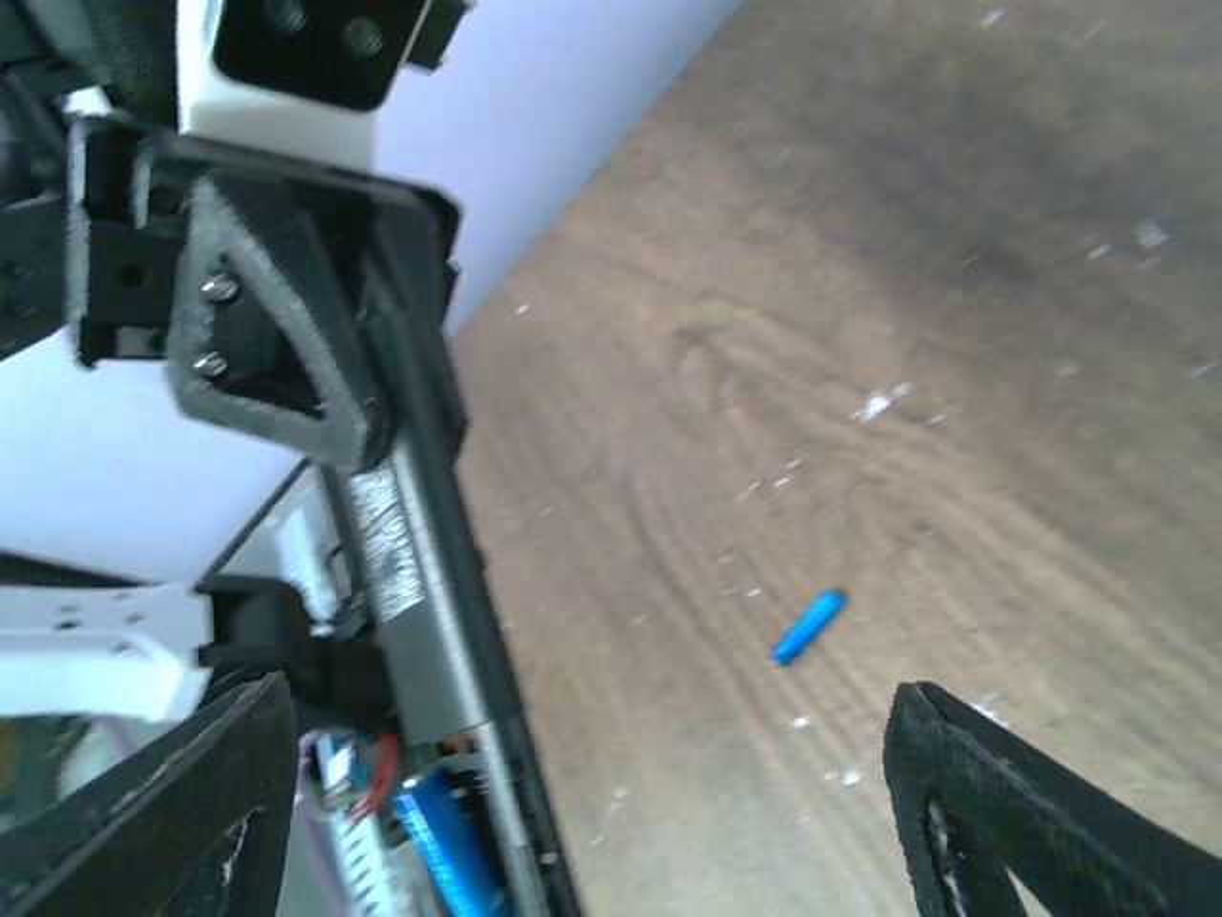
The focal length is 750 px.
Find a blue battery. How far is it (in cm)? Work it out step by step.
Location: (440, 830)
Edges: (427, 866), (476, 840)
Size in the image = sqrt((476 - 427)^2 + (866 - 840)^2) = 55 px
True size ≈ 1.1 cm
Distance = focal length * true size / size in the image = 750 * 1.1 / 55 = 15.0 cm
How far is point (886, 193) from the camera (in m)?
0.43
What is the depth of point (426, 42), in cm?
18.4
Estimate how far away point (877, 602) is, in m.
0.35
